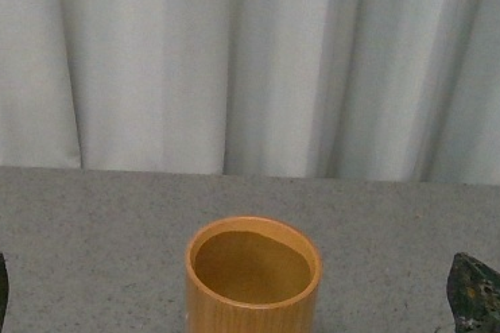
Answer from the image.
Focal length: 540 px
Q: how far till the fingertips are even with the cup at <255, 271>
I need it in millimeters. A rough figure will do.
A: Around 207 mm
Q: To get my fingers lined up with the cup at <255, 271>, which way and how far do I move sideways (millimeters)? A rough figure will do.
A: Right by 49 mm
